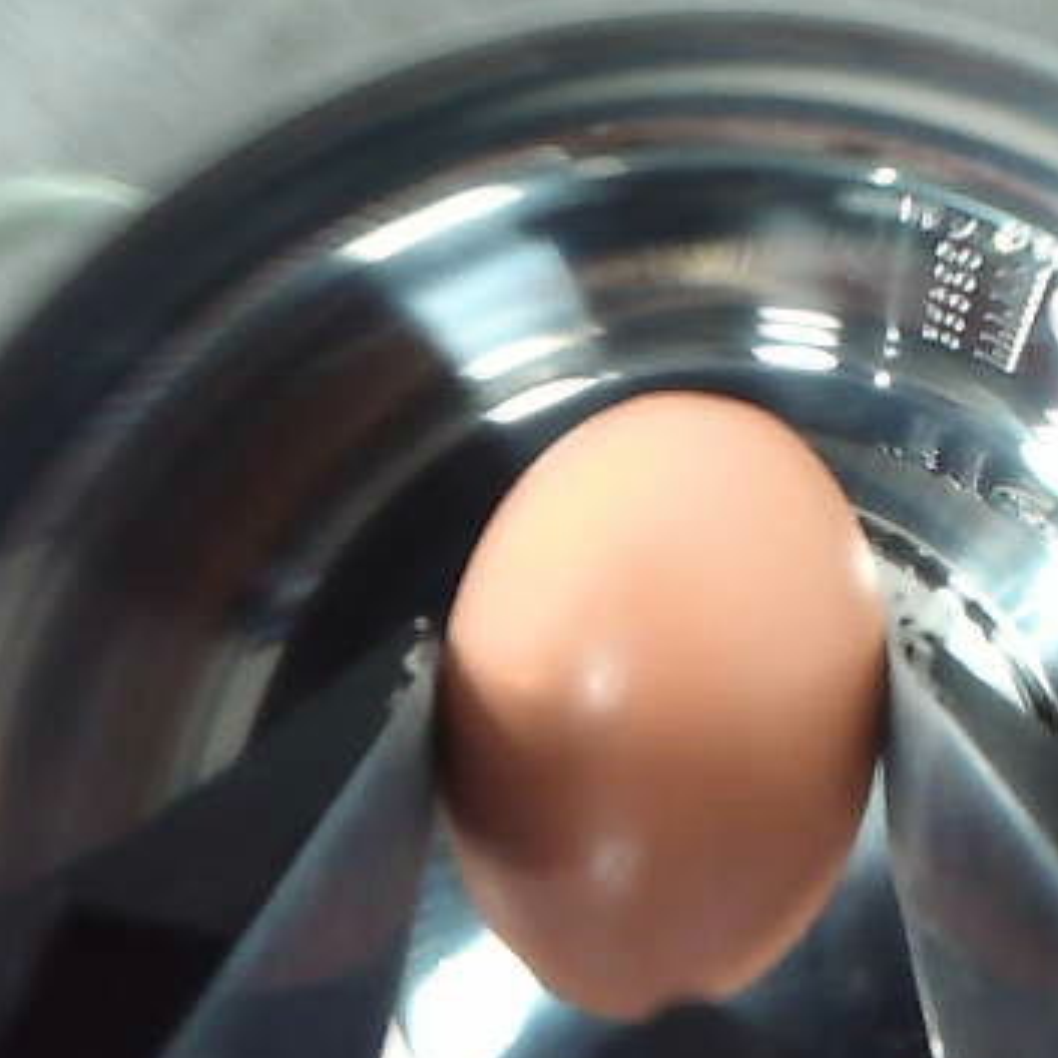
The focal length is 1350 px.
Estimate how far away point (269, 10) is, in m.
0.372
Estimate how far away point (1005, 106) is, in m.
0.185
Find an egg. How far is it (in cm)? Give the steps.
Pixel: (662, 698)
Edges: (661, 395), (661, 1008)
Size in the image = 1008 - 395 = 613 px
Physical size ≈ 5.4 cm
Depth = focal length × physical size / size in the image = 1350 × 5.4 / 613 = 11.9 cm
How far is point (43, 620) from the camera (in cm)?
19.6
